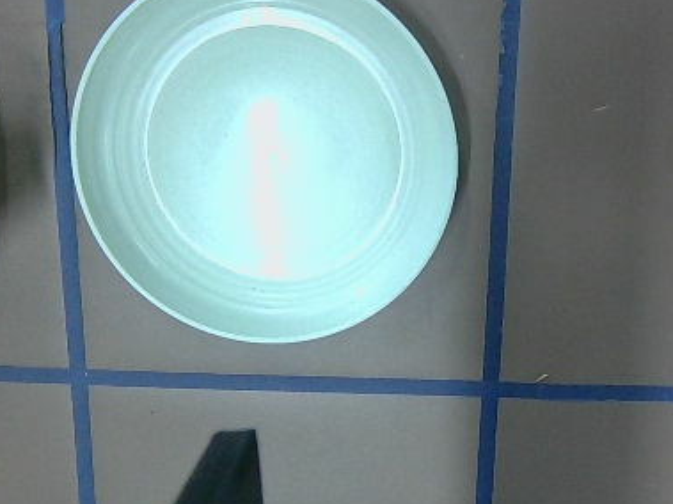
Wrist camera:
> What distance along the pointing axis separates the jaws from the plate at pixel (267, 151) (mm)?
Something like 291 mm.
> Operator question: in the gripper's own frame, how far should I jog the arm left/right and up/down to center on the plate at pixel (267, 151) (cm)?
It's 11.5 cm left and 2.7 cm up in the gripper's frame.
